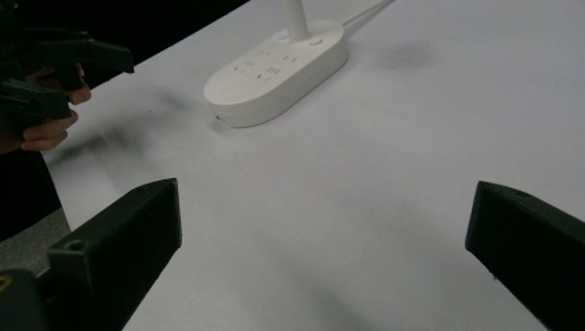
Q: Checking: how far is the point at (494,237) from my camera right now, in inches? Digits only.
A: 3
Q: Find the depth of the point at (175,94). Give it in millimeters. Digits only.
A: 404
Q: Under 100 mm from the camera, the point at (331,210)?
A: No.
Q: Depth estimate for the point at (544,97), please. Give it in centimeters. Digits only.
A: 22
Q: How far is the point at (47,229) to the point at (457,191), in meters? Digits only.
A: 1.46
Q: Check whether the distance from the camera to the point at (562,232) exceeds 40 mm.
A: Yes.
